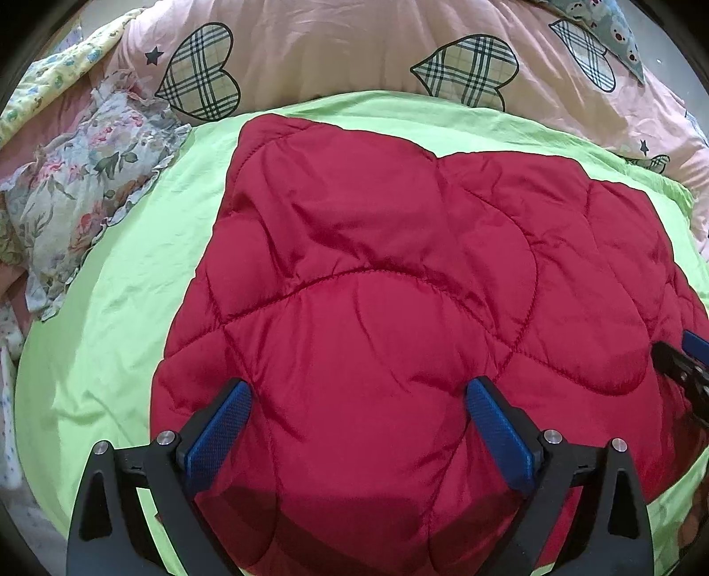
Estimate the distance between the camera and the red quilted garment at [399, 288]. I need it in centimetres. Roughly 12.6 cm
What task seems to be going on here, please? Possibly folding or arranging a quilted item
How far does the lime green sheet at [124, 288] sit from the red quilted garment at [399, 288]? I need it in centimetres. Roughly 32.9 cm
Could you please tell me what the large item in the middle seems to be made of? It seems to be made of padded, quilted fabric with a smooth outer surface.
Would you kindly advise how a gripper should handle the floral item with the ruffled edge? Pinch a fold of its fabric gently and lift slowly so the ruffle doesn't snag or tear.
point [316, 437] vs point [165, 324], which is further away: Point [165, 324]
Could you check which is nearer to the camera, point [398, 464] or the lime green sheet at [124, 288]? Point [398, 464]
